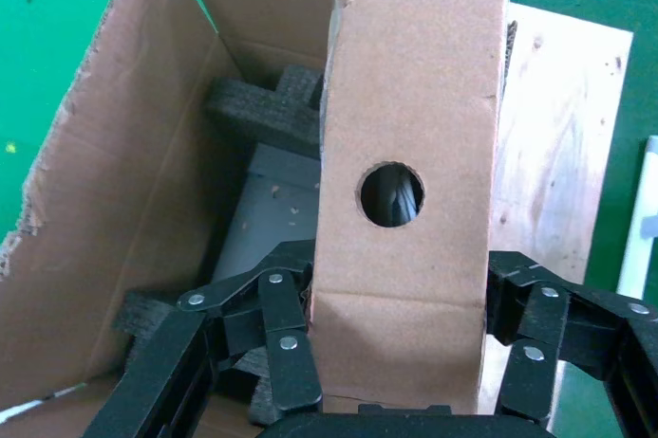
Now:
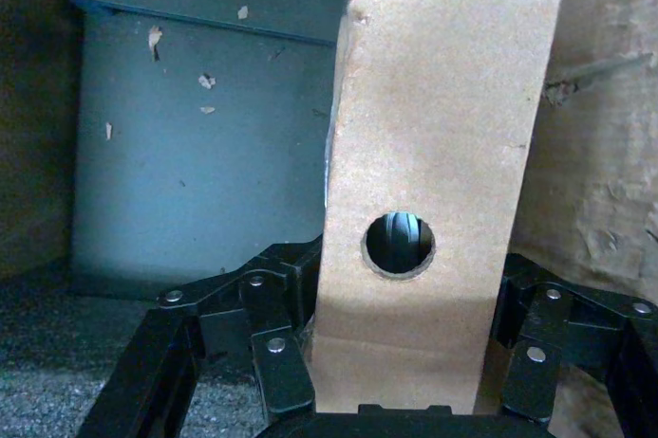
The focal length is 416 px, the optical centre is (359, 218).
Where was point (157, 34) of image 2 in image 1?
[276, 187]
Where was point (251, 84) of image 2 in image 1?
[314, 215]
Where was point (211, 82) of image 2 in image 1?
[296, 210]
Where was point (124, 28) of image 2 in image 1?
[262, 184]
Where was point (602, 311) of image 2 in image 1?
on the gripper
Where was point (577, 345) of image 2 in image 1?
on the gripper
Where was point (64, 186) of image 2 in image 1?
[210, 250]
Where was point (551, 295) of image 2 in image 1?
on the gripper
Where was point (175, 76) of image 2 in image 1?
[280, 206]
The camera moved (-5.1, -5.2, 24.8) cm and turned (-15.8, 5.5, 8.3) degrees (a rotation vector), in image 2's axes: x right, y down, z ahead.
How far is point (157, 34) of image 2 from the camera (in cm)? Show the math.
Match in image 1: (276, 187)
Lens distortion: small
With the camera's turn undone = (276, 187) rotated by (15.8, -5.5, -8.3) degrees = (215, 81)
Disparity in x = 215 - 157 = 58 px
Pixels from centre = 215 - 359 = -144 px
Depth = (focal length × move right - pixels from centre × move ahead) / disparity = (416 × (-5.1) - (-144) × 24.8) / 58 = (-2121.6 - (-3571.2)) / 58 = 1449.6 / 58 = 25.0 cm
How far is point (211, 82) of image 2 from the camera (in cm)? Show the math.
Match in image 1: (296, 210)
Lens distortion: small
With the camera's turn undone = (296, 210) rotated by (15.8, -5.5, -8.3) degrees = (242, 104)
Disparity in x = 242 - 211 = 31 px
Pixels from centre = 242 - 359 = -117 px
Depth = (focal length × move right - pixels from centre × move ahead) / disparity = (416 × (-5.1) - (-117) × 24.8) / 31 = (-2121.6 - (-2901.6)) / 31 = 780 / 31 = 25.2 cm
